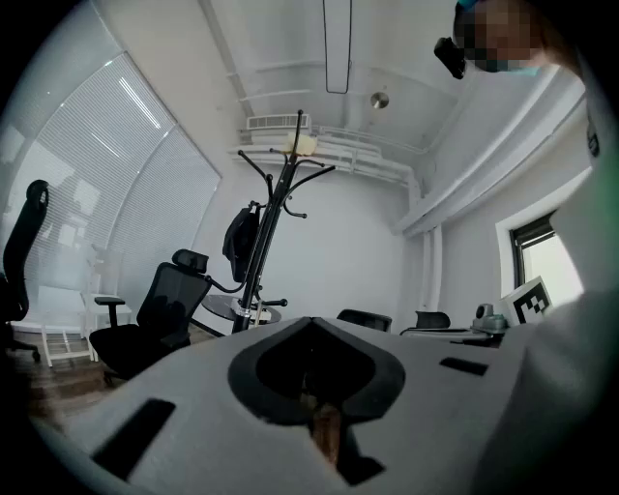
[request] If I drew a straight line from the stand at pixel (x=271, y=227) to pixel (x=247, y=191), how long would it be?
(A) 7.2 ft (B) 4.0 ft
[reply] A
[request] Along the viewing direction, how far away is pixel (x=423, y=236)?
(A) 11.1 ft (B) 5.7 ft
[reply] B
[request] Any idea how far pixel (x=349, y=288) is from pixel (x=342, y=163)?
(A) 8.7 ft (B) 5.5 ft
[reply] B
[request] Tell me the distance from the camera to the stand at pixel (x=271, y=227).
(A) 0.5 ft (B) 0.9 ft (C) 1.5 ft (D) 2.7 ft
[reply] C
[request] need distance pixel (x=326, y=265) to pixel (x=423, y=236)
(A) 16.1 ft (B) 8.6 ft (C) 2.5 ft (D) 4.6 ft
[reply] D
[request] How far away does pixel (x=326, y=265) sit from the point where this was shot?
(A) 6.0 ft (B) 3.2 ft
[reply] A
